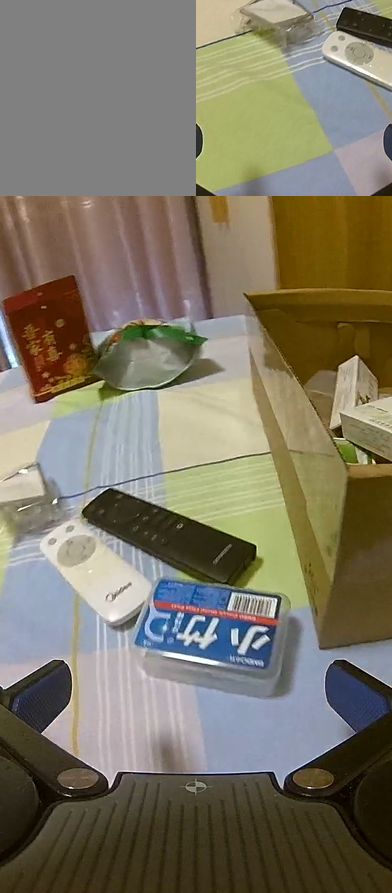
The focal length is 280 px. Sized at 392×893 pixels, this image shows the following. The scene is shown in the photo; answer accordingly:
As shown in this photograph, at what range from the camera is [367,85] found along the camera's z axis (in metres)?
0.27

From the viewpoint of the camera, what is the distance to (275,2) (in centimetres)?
29.6

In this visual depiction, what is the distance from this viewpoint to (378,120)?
9.98 inches

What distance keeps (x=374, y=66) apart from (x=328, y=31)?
0.07 meters

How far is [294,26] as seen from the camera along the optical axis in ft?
0.91

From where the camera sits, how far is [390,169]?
0.23m

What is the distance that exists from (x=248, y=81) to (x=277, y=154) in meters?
0.08

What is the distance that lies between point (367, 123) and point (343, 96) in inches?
1.43

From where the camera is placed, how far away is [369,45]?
28.2cm

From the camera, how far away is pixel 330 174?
9.06 inches

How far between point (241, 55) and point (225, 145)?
0.10 meters

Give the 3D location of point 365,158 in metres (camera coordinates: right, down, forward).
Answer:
(0.062, 0.055, 0.236)

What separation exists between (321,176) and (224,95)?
0.12 metres

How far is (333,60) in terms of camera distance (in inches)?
10.99

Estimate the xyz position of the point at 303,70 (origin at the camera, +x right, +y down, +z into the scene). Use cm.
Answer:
(1.0, -2.9, 28.5)

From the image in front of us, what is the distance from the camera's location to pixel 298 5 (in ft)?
0.98

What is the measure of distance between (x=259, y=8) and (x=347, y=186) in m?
0.20

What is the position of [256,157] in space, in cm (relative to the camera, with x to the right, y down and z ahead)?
(-3.2, 5.3, 23.9)

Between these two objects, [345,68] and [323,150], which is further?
[345,68]
